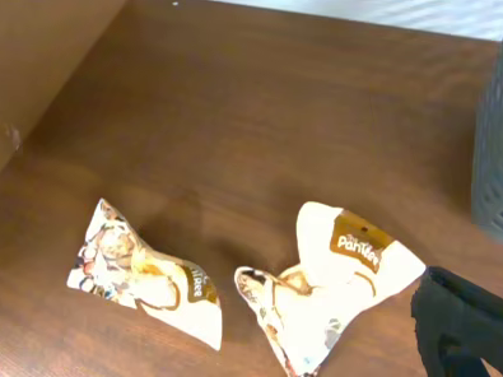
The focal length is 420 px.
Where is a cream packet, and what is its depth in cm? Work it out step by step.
Pixel: (122, 270)
Edge pixels: (85, 243), (219, 299)
Apparent size = √((219 - 85)² + (299 - 243)²) = 145 px
Physical size ≈ 18.0 cm
Distance from the camera = focal length × physical size / apparent size = 420 × 18.0 / 145 = 52.1 cm
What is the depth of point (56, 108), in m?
0.732
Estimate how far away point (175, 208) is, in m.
0.586
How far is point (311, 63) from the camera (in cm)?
69.4
